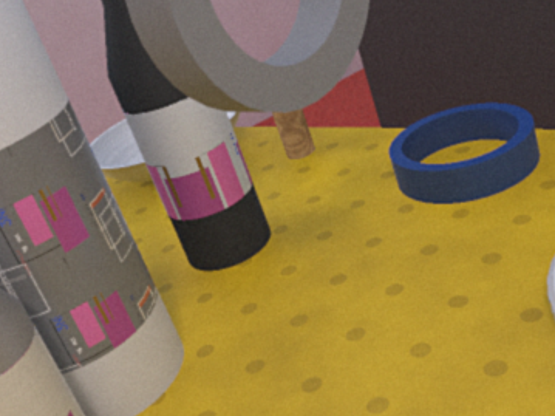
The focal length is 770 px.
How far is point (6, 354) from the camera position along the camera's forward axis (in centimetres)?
31.9

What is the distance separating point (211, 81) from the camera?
10.73 inches

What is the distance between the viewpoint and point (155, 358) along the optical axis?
401mm

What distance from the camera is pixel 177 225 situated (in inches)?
19.52

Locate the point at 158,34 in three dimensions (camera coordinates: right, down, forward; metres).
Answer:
(-0.042, -0.061, 0.268)

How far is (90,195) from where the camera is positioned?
14.42 inches

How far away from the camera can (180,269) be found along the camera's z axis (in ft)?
1.699

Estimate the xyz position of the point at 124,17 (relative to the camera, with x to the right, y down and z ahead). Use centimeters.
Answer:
(-8.8, -10.9, 43.6)

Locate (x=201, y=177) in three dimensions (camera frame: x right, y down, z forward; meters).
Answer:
(-0.047, -0.019, 0.470)

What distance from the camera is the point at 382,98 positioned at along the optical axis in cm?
106.4

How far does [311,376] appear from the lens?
1.247 ft

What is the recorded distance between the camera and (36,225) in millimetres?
346
